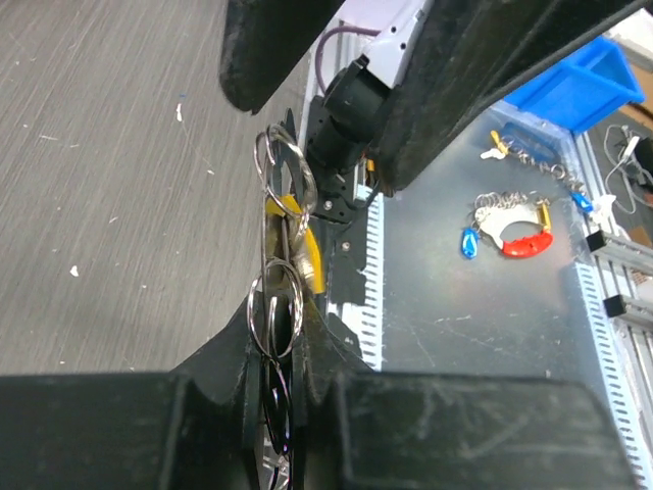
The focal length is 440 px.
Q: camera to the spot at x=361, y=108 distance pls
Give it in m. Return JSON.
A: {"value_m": 0.470}
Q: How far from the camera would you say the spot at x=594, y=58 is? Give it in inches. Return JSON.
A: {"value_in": 36.1}
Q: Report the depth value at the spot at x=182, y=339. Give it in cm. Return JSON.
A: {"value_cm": 39.6}
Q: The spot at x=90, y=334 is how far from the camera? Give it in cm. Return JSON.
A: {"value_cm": 36.2}
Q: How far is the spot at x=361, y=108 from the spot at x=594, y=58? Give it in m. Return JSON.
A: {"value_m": 0.698}
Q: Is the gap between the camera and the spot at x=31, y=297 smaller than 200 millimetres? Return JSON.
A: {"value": false}
